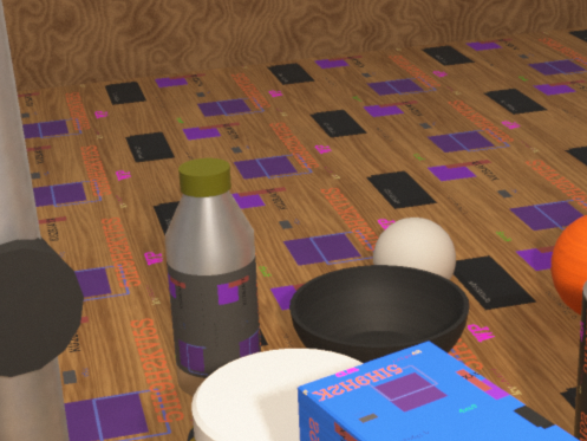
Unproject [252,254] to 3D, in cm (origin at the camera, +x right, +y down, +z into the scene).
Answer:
(-2.4, 2.0, 70.4)

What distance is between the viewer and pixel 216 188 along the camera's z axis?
682 mm

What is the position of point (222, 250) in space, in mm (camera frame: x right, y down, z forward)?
(-41, 17, 685)

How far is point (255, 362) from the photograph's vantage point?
0.506 metres

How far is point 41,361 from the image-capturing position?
531mm

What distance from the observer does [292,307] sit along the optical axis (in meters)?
0.743

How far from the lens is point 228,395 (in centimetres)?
48.2

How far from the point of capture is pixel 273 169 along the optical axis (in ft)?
3.546

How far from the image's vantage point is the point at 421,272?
2.569 feet

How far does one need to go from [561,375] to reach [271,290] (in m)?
0.222

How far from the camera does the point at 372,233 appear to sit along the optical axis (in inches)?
37.04

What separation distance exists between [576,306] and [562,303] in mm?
43

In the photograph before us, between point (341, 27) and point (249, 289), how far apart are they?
762 millimetres
